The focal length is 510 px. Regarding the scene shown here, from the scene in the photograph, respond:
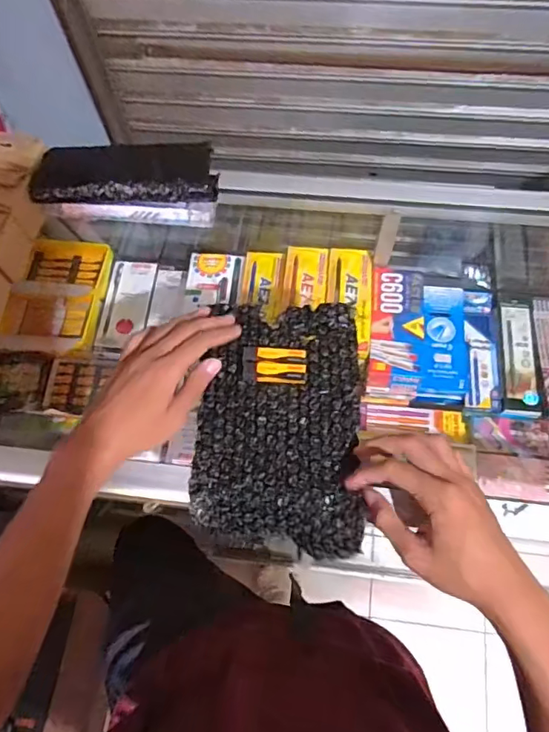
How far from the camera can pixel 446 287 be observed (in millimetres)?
728

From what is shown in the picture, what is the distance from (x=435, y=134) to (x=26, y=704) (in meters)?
1.11

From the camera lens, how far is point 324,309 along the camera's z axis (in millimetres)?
514

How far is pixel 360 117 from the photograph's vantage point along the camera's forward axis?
91.9 cm

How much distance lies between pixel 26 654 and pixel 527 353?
662mm

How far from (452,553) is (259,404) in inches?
8.11

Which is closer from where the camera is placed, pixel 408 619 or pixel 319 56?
pixel 319 56

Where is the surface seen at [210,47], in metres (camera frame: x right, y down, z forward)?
(-0.102, -0.506, 0.812)

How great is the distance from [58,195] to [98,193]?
40mm

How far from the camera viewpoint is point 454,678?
1241mm

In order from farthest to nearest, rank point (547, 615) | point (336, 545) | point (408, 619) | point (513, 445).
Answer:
1. point (408, 619)
2. point (513, 445)
3. point (336, 545)
4. point (547, 615)

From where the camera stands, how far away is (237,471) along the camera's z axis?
1.497 feet

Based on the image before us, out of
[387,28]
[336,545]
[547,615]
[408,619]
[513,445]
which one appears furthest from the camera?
[408,619]

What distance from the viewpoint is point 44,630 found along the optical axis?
391 mm

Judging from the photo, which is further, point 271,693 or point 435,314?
point 435,314

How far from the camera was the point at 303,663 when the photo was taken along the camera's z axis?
44.0 cm

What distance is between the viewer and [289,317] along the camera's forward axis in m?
0.52

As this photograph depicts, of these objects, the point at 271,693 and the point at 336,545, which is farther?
the point at 336,545

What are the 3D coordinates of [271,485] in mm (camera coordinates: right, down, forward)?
(-3, 105, 449)

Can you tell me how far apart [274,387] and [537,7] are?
676mm

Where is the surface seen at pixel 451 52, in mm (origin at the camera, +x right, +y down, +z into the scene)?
(276, -488, 795)

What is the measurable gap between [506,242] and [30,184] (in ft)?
2.14

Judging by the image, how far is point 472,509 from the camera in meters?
0.39
